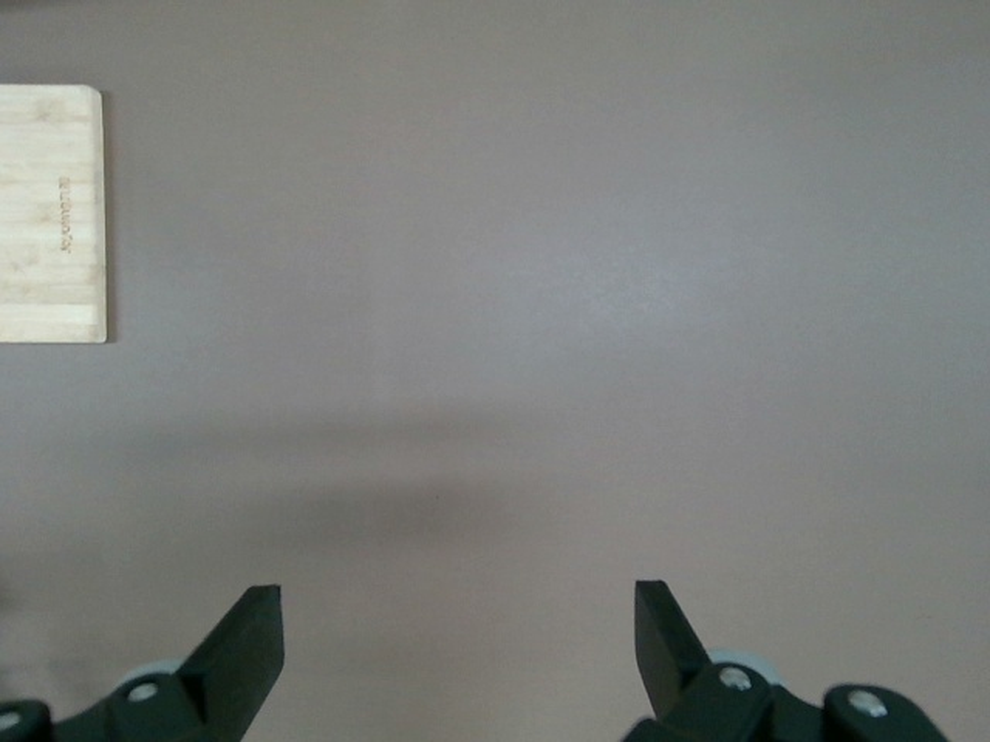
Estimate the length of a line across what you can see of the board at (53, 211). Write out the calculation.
Real span: about 24.0 cm
Edge pixels: (53, 85), (53, 342)
Span in pixels = 342 - 85 = 257 px
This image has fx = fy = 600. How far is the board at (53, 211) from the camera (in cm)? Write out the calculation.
Depth = focal length * real span / span in pixels = 600 * 24.0 / 257 = 56.0 cm
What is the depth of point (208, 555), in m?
0.585
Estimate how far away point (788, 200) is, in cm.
55.4
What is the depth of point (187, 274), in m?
0.572
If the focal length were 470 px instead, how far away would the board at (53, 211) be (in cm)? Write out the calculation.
Depth = focal length * real span / span in pixels = 470 * 24.0 / 257 = 43.9 cm
